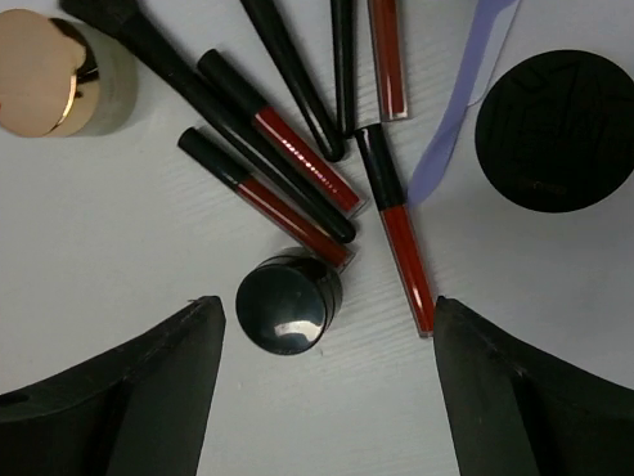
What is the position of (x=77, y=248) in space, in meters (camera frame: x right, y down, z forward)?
(-0.139, 0.006, 0.295)

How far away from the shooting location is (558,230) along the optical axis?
224 millimetres

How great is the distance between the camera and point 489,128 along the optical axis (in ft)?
0.649

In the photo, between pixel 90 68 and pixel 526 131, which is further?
pixel 90 68

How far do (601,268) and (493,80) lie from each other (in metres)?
0.096

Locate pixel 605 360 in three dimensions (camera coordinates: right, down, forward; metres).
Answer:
(0.134, 0.057, 0.231)

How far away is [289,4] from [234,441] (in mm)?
237

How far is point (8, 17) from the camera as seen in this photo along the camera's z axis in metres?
0.223

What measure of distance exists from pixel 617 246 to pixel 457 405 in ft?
0.469

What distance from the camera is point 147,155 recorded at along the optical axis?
27.0 cm

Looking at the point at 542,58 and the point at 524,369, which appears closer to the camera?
the point at 524,369

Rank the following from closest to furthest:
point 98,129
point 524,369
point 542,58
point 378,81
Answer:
point 524,369
point 542,58
point 378,81
point 98,129

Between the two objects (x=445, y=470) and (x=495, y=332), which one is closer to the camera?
(x=495, y=332)

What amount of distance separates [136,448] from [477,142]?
0.545 feet

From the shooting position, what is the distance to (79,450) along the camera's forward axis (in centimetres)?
6.7

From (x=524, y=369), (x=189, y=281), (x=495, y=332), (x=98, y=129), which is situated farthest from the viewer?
(x=189, y=281)

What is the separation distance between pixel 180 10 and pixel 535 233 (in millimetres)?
200

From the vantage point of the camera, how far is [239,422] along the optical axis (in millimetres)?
291

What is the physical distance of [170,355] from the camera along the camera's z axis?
0.336 ft

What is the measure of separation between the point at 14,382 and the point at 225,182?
0.211m

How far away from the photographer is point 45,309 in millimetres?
311

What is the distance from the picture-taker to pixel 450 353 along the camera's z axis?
12.8cm

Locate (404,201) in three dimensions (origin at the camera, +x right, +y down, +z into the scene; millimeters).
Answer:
(40, -17, 233)
